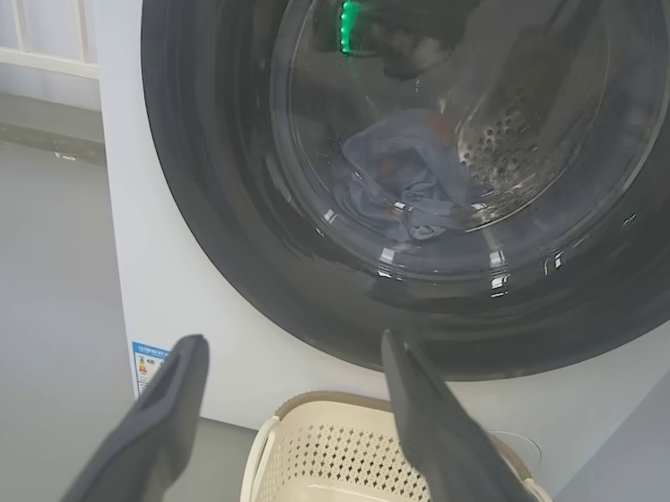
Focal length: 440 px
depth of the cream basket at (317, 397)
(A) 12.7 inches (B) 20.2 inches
(B) 20.2 inches
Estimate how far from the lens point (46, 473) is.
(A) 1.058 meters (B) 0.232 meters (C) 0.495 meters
(C) 0.495 meters
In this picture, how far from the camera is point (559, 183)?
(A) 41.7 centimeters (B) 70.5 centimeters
(A) 41.7 centimeters
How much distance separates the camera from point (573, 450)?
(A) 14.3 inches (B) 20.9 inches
(B) 20.9 inches
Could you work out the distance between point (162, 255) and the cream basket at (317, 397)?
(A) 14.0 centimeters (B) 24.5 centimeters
(B) 24.5 centimeters
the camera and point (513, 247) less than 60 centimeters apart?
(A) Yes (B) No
(A) Yes
